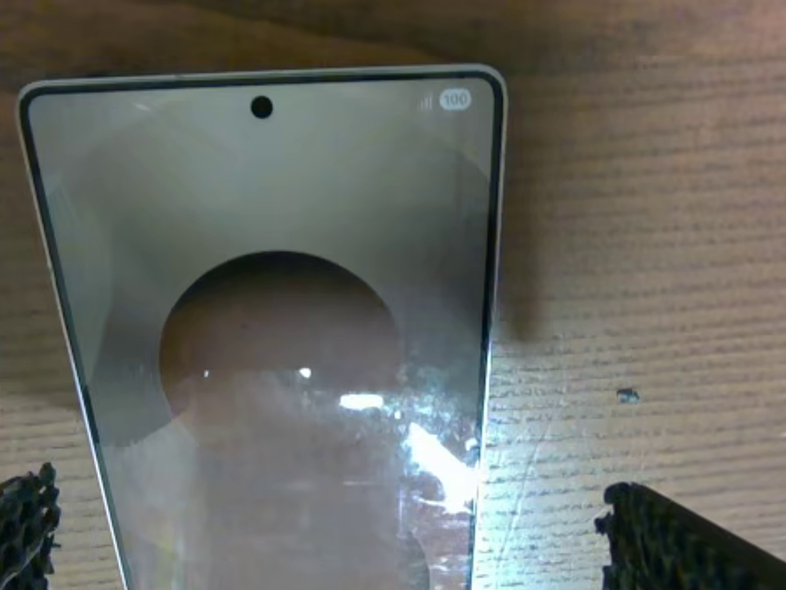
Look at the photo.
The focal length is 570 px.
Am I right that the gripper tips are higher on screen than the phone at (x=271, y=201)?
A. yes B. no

B

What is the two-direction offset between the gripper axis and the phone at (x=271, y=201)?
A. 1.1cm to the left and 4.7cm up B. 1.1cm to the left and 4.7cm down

A

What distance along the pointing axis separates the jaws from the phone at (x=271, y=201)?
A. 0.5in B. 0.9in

B

